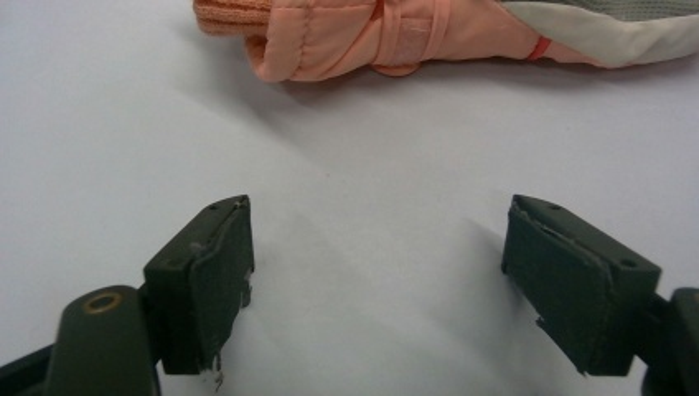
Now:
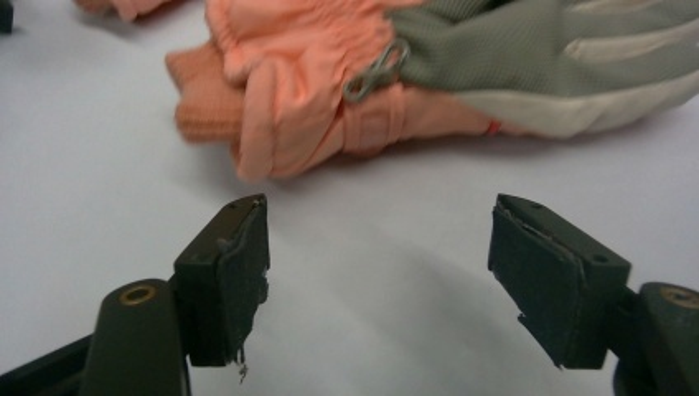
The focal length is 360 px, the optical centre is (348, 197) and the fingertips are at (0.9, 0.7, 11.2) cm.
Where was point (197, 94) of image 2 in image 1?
out of view
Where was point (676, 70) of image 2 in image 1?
out of view
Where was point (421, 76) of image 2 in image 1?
out of view
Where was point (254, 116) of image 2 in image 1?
out of view
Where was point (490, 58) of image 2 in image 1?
out of view
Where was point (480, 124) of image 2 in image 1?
[527, 41]
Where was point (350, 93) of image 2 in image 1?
out of view
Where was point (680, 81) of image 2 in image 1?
out of view
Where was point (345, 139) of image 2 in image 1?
[380, 43]
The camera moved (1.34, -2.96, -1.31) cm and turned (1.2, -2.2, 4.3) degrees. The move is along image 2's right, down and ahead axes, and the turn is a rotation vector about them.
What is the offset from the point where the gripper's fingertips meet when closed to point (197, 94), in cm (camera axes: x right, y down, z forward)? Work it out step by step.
Same point in image 1: out of view, so can't triangulate
Depth ≈ 13.1 cm
Right of the camera = (x - centre x) * depth / focal length = (197 - 348) * 13.1 / 360 = -5.5 cm
Down from the camera = (y - centre y) * depth / focal length = (94 - 197) * 13.1 / 360 = -3.7 cm
Offset = (right, down, depth) - fingertips = (-5.5, -3.7, 13.1) - (0.9, 0.7, 11.2) = (-6.4, -4.4, 1.9) cm
Between the fingers? no
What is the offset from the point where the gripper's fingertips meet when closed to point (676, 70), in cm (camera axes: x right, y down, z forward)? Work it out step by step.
Same point in image 1: out of view, so can't triangulate
Depth ≈ 13.7 cm
Right of the camera = (x - centre x) * depth / focal length = (676 - 348) * 13.7 / 360 = 12.5 cm
Down from the camera = (y - centre y) * depth / focal length = (70 - 197) * 13.7 / 360 = -4.8 cm
Offset = (right, down, depth) - fingertips = (12.5, -4.8, 13.7) - (0.9, 0.7, 11.2) = (11.6, -5.5, 2.5) cm
Between the fingers? no
